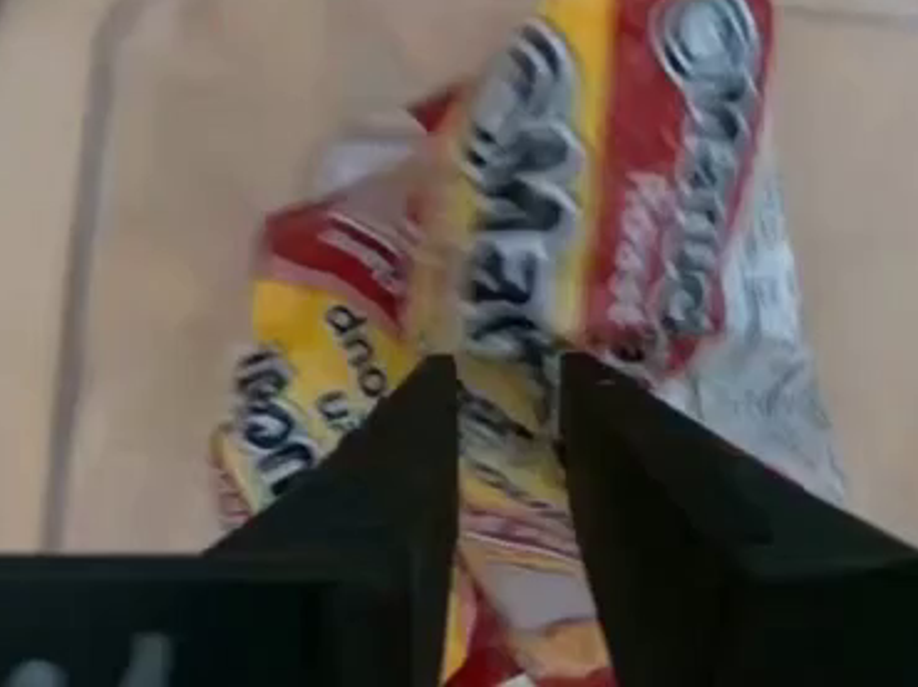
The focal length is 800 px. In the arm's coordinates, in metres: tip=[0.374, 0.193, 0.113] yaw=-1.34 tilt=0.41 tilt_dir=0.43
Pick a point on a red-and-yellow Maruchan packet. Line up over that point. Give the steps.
Red-and-yellow Maruchan packet: pixel (609, 204)
Spot straight below the gripper: (514, 328)
Error right in the picture ≈ 0.013 m
Error up in the picture ≈ 0.024 m
Picture right, in the arm's axes = (cos(yaw), sin(yaw)) = (cos(-1.34), sin(-1.34)) = (0.229, -0.973)
Picture up, in the arm's axes = (-sin(yaw), cos(yaw)) = (0.973, 0.229)
Move = error right * picture right + error up * picture up = 0.013 * (0.229, -0.973) + 0.024 * (0.973, 0.229) = (0.026, -0.007) m
Target = tip + move = (0.374, 0.193) + (0.026, -0.007) = (0.400, 0.186) m
Length of the move = sqrt(0.026^2 + (-0.007)^2) = 0.027 m
Lined up before moving (within 0.02 m)? 0.027 >= 0.02, so no
